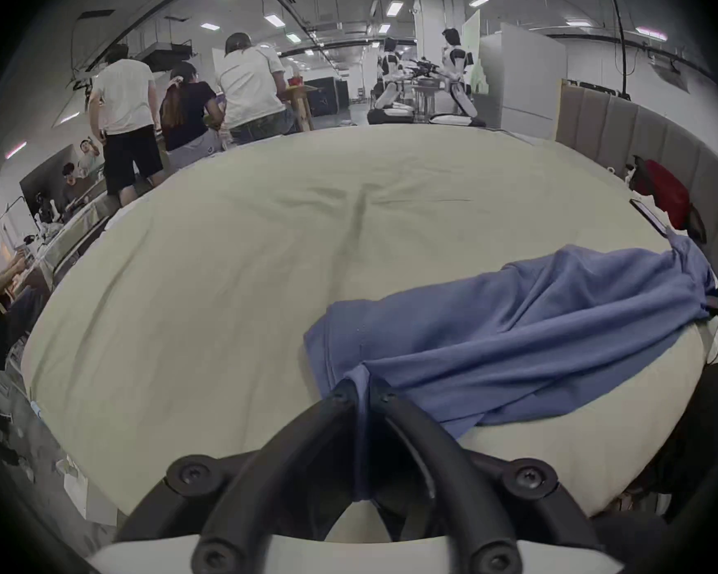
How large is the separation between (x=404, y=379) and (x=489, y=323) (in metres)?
0.072

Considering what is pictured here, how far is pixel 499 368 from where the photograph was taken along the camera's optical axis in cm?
11.6

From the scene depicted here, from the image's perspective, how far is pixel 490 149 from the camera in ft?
1.629

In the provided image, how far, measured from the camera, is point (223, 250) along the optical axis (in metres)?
0.240

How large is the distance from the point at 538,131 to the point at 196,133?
3660mm

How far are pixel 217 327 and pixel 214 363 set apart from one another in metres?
0.034

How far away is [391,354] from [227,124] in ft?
5.009

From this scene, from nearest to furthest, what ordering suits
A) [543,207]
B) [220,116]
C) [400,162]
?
[543,207] < [400,162] < [220,116]

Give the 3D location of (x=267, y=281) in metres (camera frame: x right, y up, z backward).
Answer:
(-0.081, 0.004, -0.196)

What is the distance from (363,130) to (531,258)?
796 millimetres

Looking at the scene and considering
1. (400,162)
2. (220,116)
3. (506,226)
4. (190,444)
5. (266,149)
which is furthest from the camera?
(220,116)

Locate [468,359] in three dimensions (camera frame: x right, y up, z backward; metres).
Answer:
(0.061, -0.041, -0.118)

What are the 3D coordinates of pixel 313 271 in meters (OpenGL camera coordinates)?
(-0.040, 0.013, -0.200)

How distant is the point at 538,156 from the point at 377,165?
561 millimetres

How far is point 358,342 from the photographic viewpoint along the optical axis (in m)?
0.131

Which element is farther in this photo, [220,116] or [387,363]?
[220,116]

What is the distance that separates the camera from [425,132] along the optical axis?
2.166ft

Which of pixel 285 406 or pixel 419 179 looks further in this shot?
pixel 419 179

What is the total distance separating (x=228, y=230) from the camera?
273mm

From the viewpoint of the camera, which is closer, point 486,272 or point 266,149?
point 486,272

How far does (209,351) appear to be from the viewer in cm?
15.0

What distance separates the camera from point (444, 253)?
0.204 meters

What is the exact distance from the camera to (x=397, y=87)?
2600 millimetres
